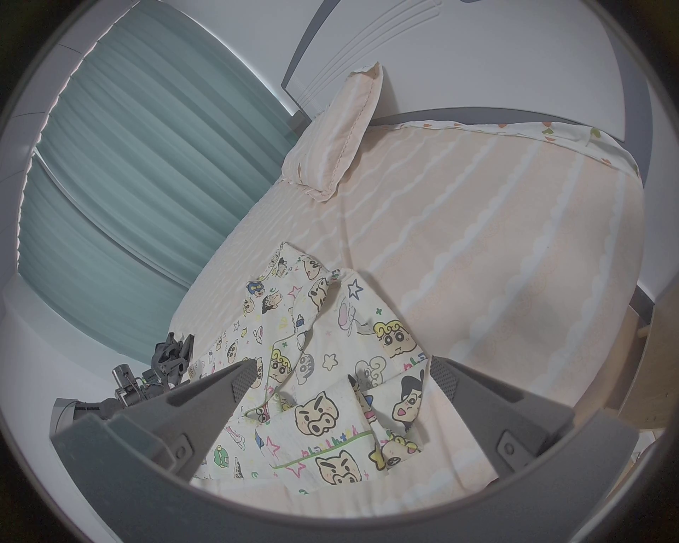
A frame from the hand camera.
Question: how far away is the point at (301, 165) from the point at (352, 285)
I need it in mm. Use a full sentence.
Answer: Measured point to point, the point at (352, 285) and the point at (301, 165) are 506 mm apart.

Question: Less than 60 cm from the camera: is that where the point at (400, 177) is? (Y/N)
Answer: Y

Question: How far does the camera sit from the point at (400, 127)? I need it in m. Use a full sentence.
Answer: Measured from the camera, the point at (400, 127) is 0.456 m away.

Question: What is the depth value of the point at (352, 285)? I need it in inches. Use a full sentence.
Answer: The point at (352, 285) sits 9.1 in from the camera.

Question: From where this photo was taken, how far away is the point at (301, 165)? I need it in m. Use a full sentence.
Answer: The point at (301, 165) lies at roughly 0.548 m from the camera.

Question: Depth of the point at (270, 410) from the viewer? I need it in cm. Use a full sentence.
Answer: The distance from the camera to the point at (270, 410) is 20.9 cm.

